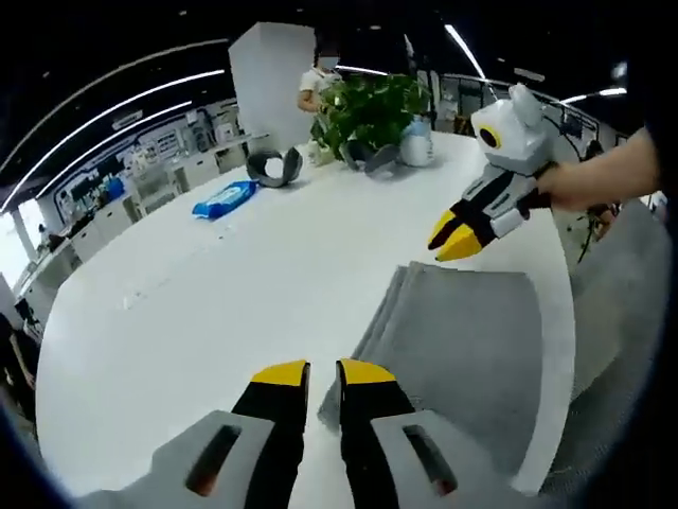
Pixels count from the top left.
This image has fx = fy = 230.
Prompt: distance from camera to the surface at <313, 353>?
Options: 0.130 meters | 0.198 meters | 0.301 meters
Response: 0.198 meters

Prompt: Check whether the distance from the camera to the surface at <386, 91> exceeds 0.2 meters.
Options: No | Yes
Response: Yes

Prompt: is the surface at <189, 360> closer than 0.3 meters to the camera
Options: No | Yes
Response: Yes

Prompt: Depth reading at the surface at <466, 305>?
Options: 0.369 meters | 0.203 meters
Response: 0.203 meters

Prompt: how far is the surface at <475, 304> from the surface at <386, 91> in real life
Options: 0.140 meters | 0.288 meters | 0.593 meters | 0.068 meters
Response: 0.593 meters

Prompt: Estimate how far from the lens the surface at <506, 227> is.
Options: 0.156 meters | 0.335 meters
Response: 0.156 meters

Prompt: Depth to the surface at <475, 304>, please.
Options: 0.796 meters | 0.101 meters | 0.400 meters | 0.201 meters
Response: 0.201 meters

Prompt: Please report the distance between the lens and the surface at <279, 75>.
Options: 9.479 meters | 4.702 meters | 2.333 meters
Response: 2.333 meters

